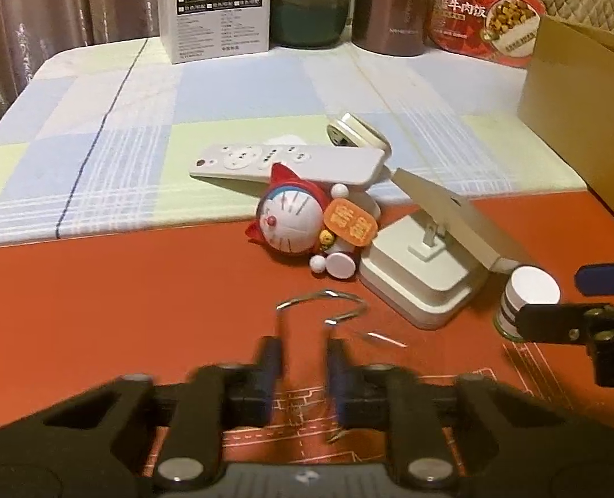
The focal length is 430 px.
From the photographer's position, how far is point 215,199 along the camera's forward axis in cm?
29.9

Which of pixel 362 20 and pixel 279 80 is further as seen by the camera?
pixel 362 20

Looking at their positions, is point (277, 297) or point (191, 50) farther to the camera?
point (191, 50)

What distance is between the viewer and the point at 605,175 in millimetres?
319

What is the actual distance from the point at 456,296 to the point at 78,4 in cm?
144.8

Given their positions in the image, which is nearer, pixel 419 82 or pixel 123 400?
pixel 123 400

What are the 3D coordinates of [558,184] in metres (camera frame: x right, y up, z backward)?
(0.232, 0.059, -0.343)

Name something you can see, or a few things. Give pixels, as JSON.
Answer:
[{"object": "wire rack", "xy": [331, 294]}]

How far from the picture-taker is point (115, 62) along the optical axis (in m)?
0.497

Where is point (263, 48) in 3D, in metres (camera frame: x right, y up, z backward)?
(-0.058, 0.265, -0.521)

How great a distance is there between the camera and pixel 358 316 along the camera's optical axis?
0.234m

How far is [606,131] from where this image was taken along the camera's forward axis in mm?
306

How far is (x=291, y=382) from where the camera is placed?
0.662 feet

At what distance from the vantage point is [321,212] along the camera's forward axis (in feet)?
0.798

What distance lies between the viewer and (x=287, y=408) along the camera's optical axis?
0.191 meters

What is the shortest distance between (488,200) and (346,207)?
148 millimetres

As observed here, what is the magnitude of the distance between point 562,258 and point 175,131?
0.339 m

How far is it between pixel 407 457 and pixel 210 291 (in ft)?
0.633
